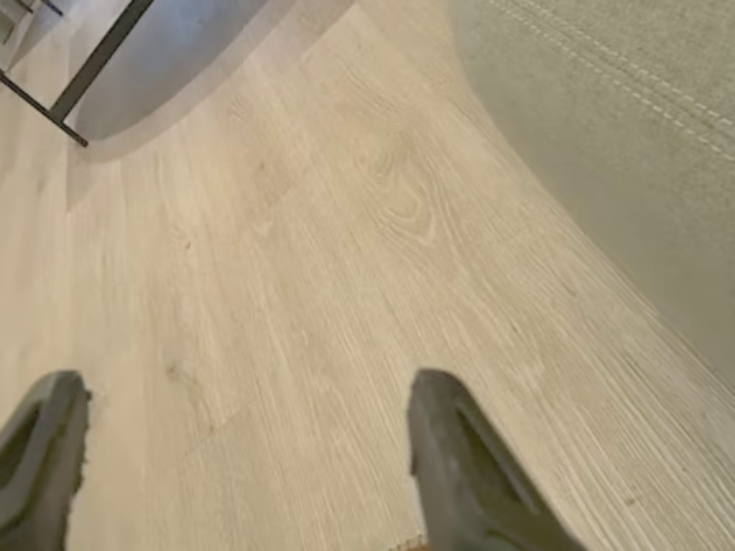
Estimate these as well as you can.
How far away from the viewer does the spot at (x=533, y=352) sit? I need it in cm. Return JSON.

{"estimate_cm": 71.4}

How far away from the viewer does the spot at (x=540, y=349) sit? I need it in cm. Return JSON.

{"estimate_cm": 71.1}

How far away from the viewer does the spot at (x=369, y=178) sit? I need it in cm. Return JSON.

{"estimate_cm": 101.6}

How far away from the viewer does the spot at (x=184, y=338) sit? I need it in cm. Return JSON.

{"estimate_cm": 109.8}

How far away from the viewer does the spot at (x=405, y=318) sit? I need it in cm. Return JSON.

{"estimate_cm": 83.7}

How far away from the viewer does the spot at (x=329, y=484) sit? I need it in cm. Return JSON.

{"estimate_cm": 77.9}

